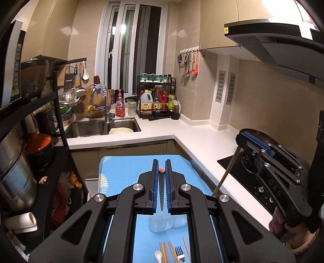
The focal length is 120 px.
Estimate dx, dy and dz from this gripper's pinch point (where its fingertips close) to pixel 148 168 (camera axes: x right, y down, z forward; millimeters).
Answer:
(-73, 168, 520)

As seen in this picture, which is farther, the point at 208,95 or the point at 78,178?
the point at 208,95

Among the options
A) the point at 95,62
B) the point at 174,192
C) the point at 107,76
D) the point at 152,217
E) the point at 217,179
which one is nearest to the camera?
the point at 174,192

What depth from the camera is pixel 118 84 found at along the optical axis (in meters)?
1.275

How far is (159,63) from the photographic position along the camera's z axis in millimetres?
1299

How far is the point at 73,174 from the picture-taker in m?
0.752

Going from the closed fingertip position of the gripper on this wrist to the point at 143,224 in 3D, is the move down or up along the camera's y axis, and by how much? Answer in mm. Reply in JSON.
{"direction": "down", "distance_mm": 318}

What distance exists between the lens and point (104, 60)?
3.629 feet

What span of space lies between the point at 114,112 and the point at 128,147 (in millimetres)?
537

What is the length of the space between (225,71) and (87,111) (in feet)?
4.504

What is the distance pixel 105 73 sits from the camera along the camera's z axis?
3.881ft

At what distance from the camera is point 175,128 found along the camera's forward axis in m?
1.062

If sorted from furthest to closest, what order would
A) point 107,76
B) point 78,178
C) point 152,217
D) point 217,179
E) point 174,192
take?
point 107,76 → point 78,178 → point 217,179 → point 152,217 → point 174,192

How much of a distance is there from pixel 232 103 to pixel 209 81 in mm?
311

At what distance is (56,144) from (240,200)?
1159mm

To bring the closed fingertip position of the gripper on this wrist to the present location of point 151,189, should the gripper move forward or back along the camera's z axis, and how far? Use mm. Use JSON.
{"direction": "back", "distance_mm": 53}

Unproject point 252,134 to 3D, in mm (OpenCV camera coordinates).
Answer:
(629, 18, 697)

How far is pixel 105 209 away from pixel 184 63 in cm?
124.9

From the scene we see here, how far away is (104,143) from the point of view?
78.8 centimetres

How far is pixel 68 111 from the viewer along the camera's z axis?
3.014 feet

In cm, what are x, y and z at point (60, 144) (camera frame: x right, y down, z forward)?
(-72.3, 9.4, 66.4)

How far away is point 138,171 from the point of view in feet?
2.052

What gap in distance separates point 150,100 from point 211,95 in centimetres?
59.1

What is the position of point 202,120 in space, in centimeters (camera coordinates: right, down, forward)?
(38.3, -10.3, 115.2)

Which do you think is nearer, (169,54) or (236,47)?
(236,47)

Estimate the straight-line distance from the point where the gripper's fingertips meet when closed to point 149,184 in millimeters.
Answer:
48

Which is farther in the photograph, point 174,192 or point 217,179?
point 217,179
